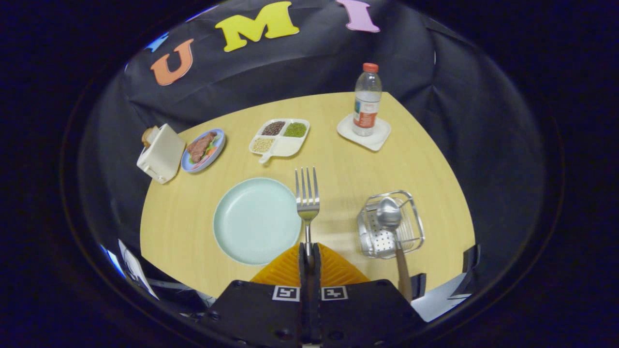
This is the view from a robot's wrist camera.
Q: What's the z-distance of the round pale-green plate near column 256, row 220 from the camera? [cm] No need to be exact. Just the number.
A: 29
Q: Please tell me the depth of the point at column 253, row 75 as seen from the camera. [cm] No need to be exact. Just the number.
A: 54
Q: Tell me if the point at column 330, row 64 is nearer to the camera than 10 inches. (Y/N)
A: N.
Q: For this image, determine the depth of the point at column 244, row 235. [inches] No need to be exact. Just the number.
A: 11
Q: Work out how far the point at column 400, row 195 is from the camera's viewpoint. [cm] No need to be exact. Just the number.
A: 30
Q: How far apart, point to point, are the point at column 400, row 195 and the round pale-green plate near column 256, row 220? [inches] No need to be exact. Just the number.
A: 12
